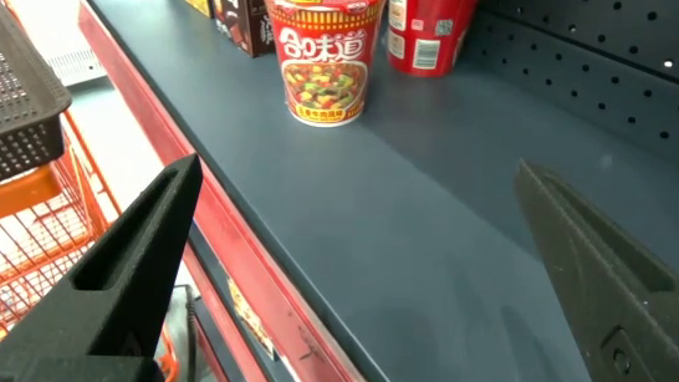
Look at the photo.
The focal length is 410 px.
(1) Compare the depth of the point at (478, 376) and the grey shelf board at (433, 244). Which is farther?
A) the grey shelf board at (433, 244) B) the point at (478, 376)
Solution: A
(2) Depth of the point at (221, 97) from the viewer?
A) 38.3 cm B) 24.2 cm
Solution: A
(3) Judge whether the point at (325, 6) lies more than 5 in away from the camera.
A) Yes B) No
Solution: A
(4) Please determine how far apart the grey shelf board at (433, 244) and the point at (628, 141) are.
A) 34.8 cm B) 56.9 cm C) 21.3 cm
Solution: C
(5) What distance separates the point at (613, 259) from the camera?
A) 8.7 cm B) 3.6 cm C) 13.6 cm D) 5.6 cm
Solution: A
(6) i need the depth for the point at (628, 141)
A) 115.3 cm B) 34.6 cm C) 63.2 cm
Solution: B
